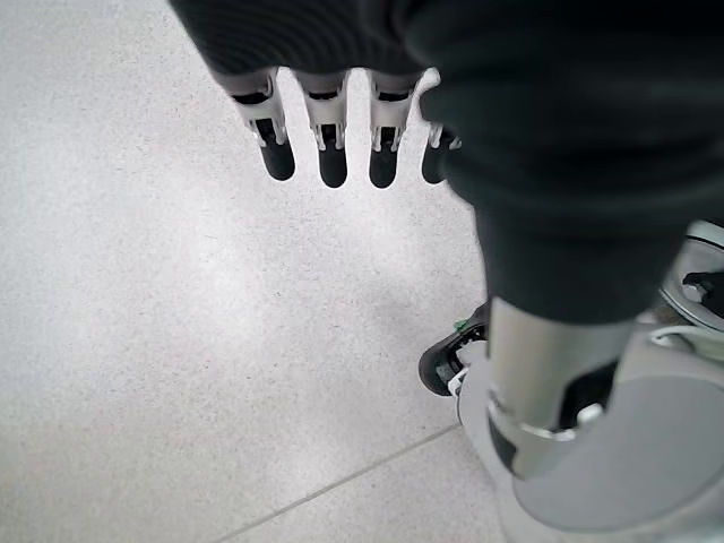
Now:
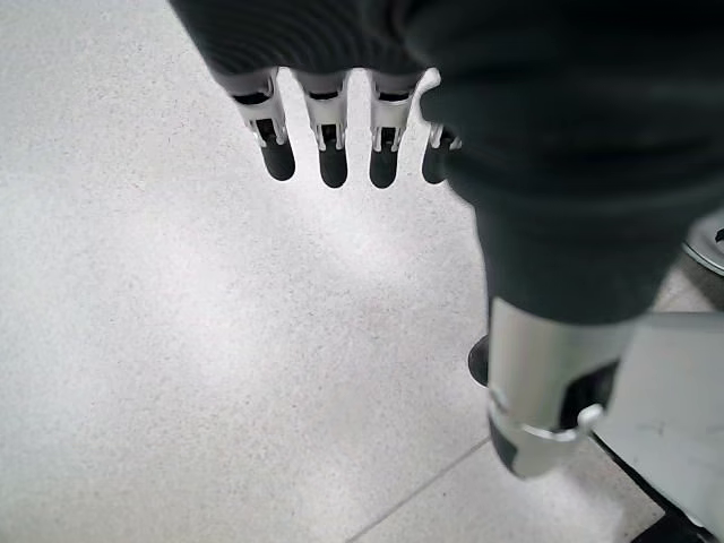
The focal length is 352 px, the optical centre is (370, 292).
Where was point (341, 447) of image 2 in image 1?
[284, 423]
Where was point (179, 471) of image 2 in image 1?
[135, 418]
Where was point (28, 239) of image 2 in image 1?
[38, 184]
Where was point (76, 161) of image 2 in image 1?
[91, 117]
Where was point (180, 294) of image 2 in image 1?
[163, 256]
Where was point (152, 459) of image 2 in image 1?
[113, 404]
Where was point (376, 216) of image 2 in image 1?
[356, 210]
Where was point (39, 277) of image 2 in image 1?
[41, 221]
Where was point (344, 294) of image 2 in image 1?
[313, 280]
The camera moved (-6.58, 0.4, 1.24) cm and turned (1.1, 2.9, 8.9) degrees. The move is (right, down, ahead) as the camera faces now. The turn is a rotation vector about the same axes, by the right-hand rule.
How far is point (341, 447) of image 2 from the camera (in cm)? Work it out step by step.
In image 1: (284, 423)
Lens distortion: small
With the camera's turn undone = (284, 423) rotated by (-1.1, -2.9, -8.9) degrees = (287, 446)
Shift in x = 287 − 341 = -54 px
Pixels from centre = 287 − 370 = -83 px
Depth = (focal length × move right − pixels from centre × move ahead) / shift = (352 × (-6.58) − (-83) × 1.24) / (-54) = (-2316.16 − (-102.92)) / (-54) = -2213.24 / (-54) = 41.0 cm
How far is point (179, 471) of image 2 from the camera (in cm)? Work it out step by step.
In image 1: (135, 418)
Lens distortion: small
With the camera's turn undone = (135, 418) rotated by (-1.1, -2.9, -8.9) degrees = (131, 468)
Shift in x = 131 − 179 = -48 px
Pixels from centre = 131 − 370 = -239 px
Depth = (focal length × move right − pixels from centre × move ahead) / shift = (352 × (-6.58) − (-239) × 1.24) / (-48) = (-2316.16 − (-296.36)) / (-48) = -2019.8 / (-48) = 42.1 cm
